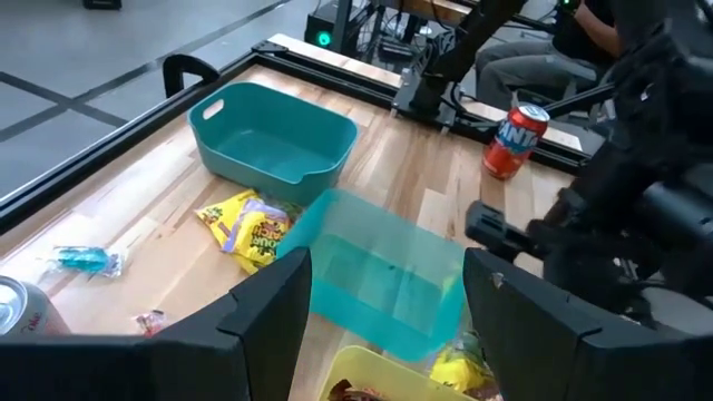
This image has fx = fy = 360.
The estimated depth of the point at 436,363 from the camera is 354 millimeters.
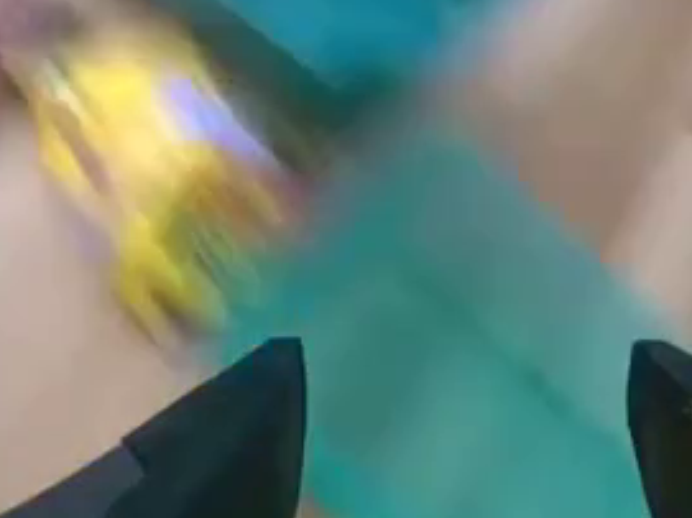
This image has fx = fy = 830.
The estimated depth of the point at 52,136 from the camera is 329 millimeters.
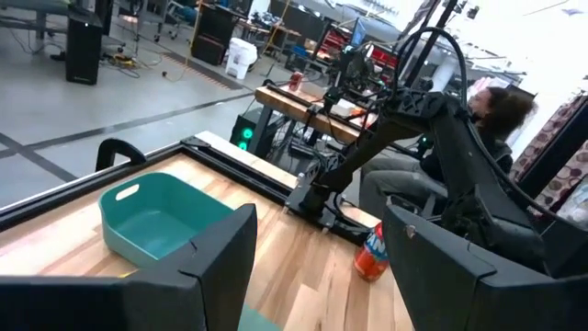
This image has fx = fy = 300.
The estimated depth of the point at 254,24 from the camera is 5226 millimeters.
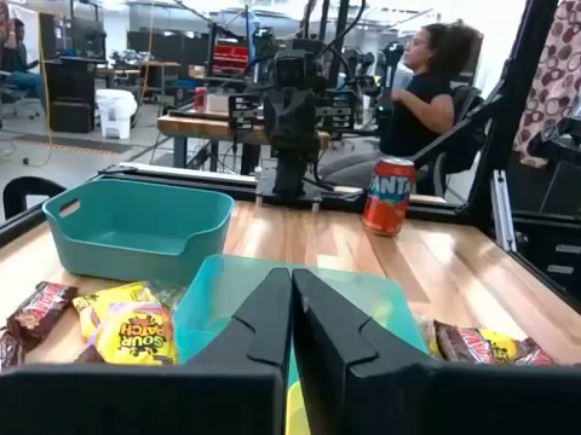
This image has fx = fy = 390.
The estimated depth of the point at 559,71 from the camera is 3108 millimeters.
